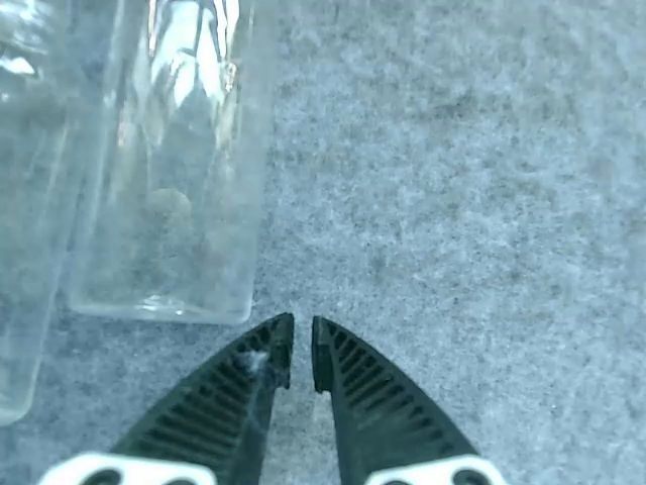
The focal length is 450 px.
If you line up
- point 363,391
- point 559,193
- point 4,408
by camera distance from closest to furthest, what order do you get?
point 363,391
point 4,408
point 559,193

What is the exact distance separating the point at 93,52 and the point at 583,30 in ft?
0.52

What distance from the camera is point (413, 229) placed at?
140 millimetres

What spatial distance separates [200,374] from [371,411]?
37 mm

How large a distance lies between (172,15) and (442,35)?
0.280ft

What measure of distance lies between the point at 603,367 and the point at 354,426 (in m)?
0.10

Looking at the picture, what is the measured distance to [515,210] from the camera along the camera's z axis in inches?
5.63

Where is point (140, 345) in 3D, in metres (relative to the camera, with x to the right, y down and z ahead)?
(-0.054, 0.029, 0.129)

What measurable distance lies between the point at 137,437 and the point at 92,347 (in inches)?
2.22

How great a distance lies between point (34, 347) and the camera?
12.6 cm

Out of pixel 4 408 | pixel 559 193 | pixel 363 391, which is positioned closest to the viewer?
pixel 363 391

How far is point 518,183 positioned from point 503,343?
50mm

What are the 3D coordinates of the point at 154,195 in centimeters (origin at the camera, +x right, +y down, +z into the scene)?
(-5.3, -1.4, 13.4)

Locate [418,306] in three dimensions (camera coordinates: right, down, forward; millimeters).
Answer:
(25, 19, 137)

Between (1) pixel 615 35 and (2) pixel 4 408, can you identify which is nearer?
(2) pixel 4 408

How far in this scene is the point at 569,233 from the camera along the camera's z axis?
144 millimetres

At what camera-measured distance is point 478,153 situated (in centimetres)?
14.4

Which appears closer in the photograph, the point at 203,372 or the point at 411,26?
the point at 203,372

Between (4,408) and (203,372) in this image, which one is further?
(4,408)

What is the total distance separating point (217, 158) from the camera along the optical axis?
137 millimetres

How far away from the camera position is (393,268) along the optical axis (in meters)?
0.14

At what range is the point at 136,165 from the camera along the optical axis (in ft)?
0.44

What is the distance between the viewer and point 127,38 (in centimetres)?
13.9
